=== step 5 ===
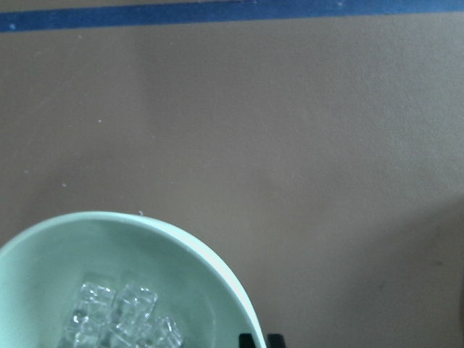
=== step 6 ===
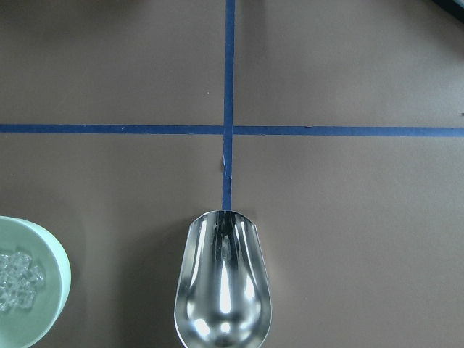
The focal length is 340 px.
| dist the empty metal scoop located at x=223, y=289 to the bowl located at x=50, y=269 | 197 mm |
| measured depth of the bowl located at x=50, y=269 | 375 mm |
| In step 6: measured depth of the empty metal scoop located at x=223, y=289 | 347 mm |
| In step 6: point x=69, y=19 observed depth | 381 mm |
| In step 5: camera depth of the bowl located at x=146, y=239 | 179 mm |
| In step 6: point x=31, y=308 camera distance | 371 mm |
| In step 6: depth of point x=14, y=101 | 382 mm |
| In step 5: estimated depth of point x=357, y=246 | 185 mm |
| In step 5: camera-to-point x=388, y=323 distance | 190 mm |
